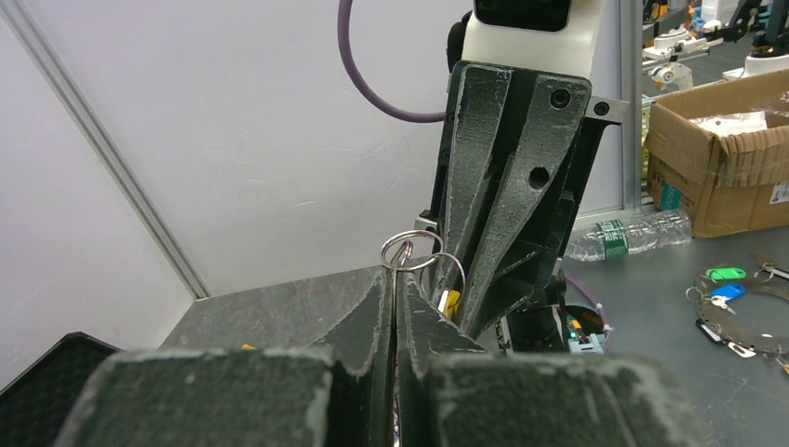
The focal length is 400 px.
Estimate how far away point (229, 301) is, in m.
0.925
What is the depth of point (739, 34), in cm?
102.9
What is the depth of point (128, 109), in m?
0.795
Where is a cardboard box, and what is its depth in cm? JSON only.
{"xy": [718, 176], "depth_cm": 59.5}
